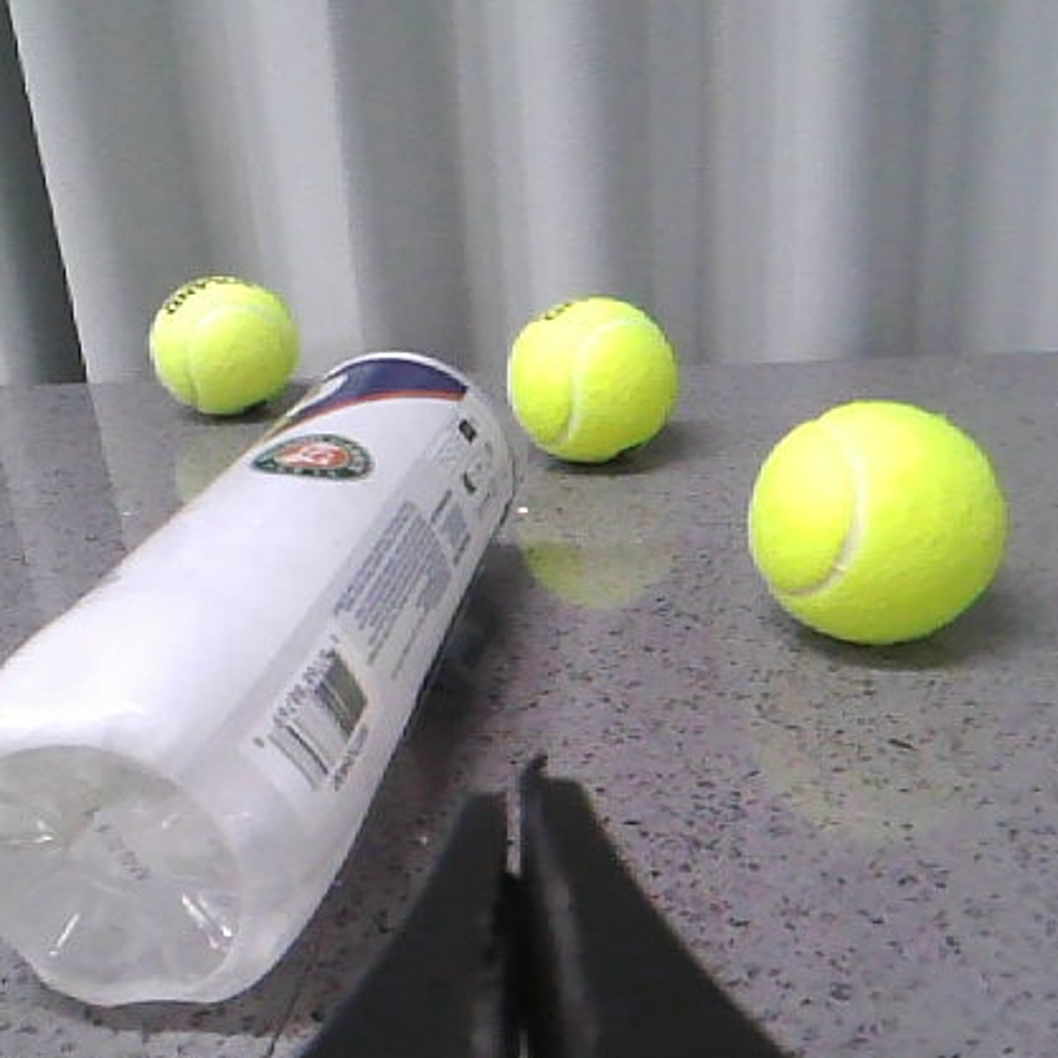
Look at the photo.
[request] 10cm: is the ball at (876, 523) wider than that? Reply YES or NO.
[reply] NO
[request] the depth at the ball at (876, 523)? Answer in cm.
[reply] 31.7cm
